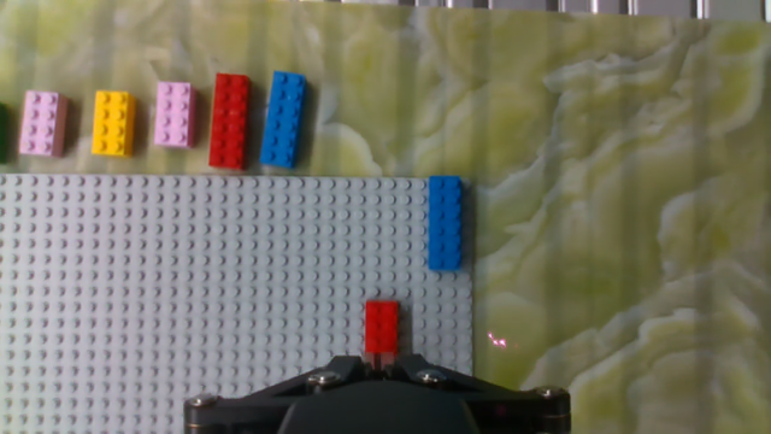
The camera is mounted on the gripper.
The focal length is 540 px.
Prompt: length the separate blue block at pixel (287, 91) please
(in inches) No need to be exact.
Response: 2 inches.

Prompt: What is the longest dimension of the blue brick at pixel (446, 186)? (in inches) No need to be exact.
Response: 2 inches.

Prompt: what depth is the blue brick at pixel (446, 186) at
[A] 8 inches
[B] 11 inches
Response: [B]

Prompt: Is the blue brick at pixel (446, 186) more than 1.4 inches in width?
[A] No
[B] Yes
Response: [A]

